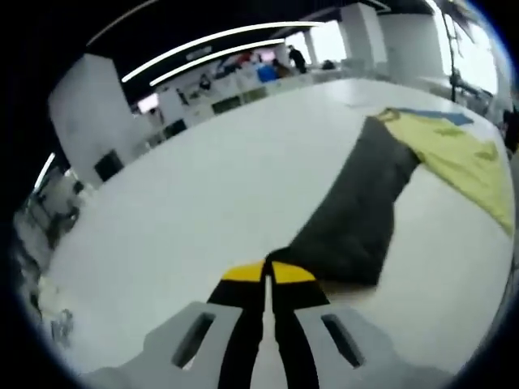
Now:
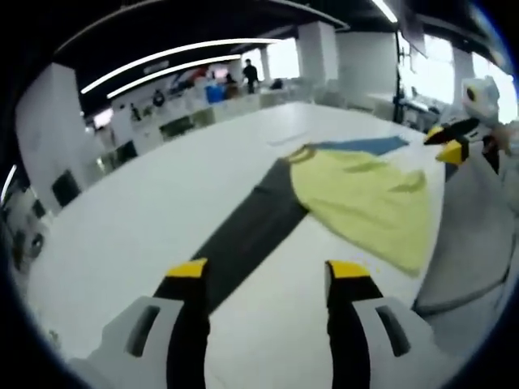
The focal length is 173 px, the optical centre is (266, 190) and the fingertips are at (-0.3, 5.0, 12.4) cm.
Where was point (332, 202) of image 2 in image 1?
[439, 155]
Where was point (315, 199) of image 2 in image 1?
[423, 151]
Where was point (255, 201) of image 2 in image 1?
[365, 150]
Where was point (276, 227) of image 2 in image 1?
[397, 174]
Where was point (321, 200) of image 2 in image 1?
[429, 153]
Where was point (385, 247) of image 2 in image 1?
[489, 202]
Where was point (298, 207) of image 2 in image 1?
[411, 157]
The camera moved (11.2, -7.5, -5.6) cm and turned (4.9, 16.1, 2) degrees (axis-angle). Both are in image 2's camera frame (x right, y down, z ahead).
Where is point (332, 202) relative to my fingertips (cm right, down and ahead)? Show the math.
Match in image 1: (439, 155)
Lens distortion: too large to triangulate
Depth by eye ≈ 32.4 cm
Right of the camera ≈ 13.1 cm
Down from the camera ≈ 2.4 cm
Offset = (right, down, depth) − fingertips = (13.1, 2.4, 32.4) − (-0.3, 5.0, 12.4) = (13.4, -2.6, 20.0) cm
If I closed now, would that point be between the fingertips? no
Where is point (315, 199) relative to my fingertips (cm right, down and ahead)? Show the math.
Match in image 1: (423, 151)
Lens distortion: too large to triangulate
Depth by eye ≈ 33.5 cm
Right of the camera ≈ 9.7 cm
Down from the camera ≈ 1.9 cm
Offset = (right, down, depth) − fingertips = (9.7, 1.9, 33.5) − (-0.3, 5.0, 12.4) = (10.0, -3.1, 21.1) cm
If I closed now, would that point be between the fingertips? no
